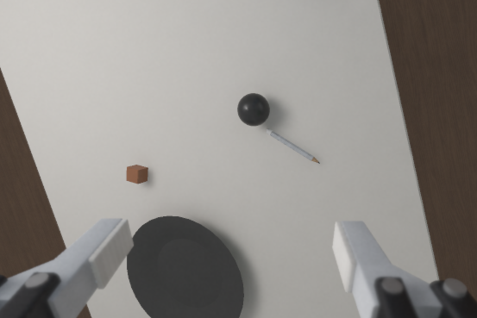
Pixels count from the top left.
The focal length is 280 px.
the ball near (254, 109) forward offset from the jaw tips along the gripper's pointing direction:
0.27 meters.
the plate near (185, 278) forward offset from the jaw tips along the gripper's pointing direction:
0.28 meters.
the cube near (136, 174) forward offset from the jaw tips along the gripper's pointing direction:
0.32 meters.
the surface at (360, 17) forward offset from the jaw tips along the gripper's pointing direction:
0.30 meters.
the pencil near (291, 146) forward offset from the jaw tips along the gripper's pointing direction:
0.28 meters.
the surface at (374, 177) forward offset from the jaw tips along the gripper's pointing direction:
0.25 meters.
